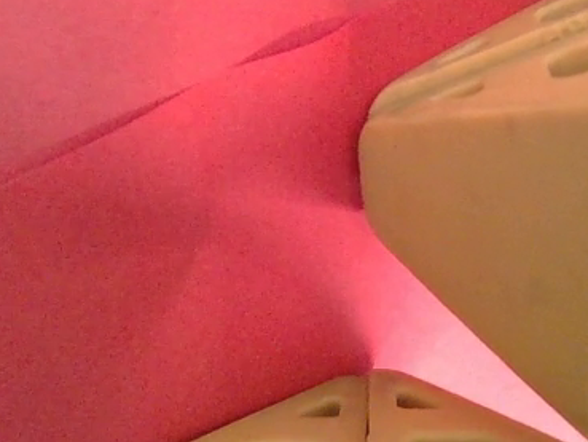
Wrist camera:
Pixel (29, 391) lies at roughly 67 mm from the camera.
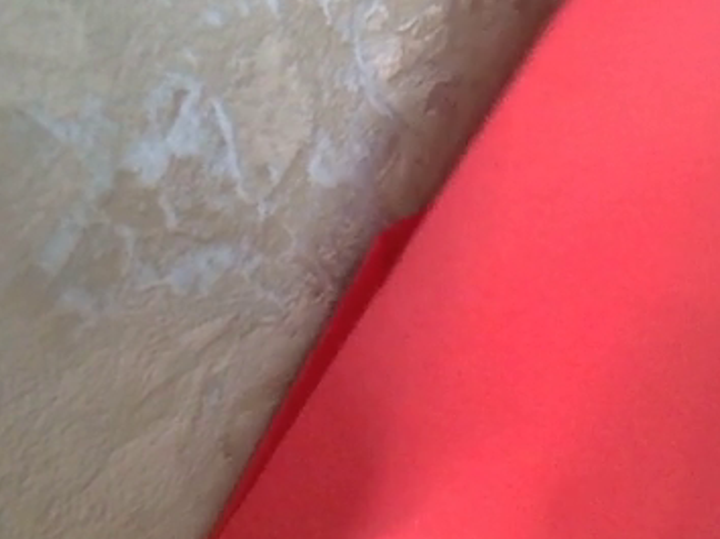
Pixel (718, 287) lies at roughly 132 mm from the camera.
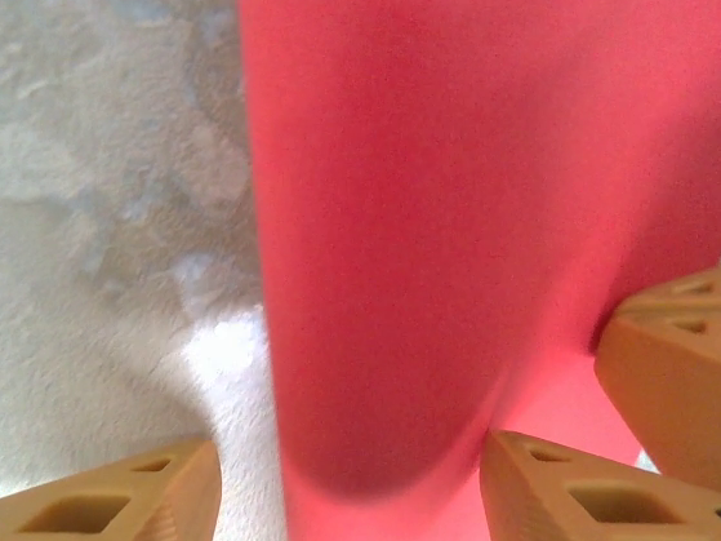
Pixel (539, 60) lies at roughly 69 mm from the camera.
